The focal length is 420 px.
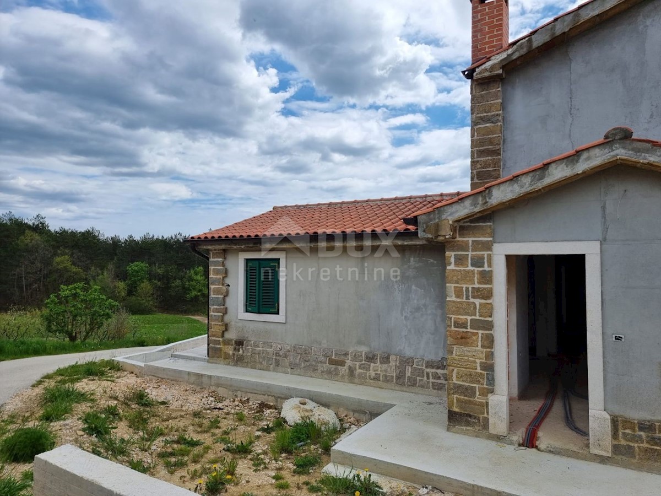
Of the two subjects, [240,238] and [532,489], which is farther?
[240,238]

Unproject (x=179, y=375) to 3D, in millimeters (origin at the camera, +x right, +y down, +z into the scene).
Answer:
(-3480, 2933, 9703)

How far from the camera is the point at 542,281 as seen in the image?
10.6 metres

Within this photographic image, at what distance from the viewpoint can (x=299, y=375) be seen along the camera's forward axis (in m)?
9.20

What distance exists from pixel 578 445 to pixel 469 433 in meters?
1.29

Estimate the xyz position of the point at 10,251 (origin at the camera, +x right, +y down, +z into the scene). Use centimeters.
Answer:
(-2807, 27, 3681)

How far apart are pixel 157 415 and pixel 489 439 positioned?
576 cm

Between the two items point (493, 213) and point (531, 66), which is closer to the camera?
point (493, 213)

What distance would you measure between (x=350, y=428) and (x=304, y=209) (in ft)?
21.1

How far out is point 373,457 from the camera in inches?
205

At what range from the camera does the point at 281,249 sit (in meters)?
9.59

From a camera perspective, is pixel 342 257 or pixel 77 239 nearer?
pixel 342 257

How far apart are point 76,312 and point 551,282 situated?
52.2 ft

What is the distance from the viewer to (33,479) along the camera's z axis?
4.46 meters

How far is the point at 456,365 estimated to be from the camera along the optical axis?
5785mm

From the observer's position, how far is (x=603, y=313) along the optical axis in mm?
4961

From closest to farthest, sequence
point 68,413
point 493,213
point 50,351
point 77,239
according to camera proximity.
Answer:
point 493,213
point 68,413
point 50,351
point 77,239

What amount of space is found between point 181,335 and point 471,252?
15.7 m

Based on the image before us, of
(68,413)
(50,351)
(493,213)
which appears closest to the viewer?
(493,213)

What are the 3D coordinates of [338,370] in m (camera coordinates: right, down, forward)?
(0.17, 2.54, 8.75)

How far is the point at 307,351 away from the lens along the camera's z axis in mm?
9164

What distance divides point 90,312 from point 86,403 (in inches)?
362

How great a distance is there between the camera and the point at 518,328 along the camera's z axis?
711 cm
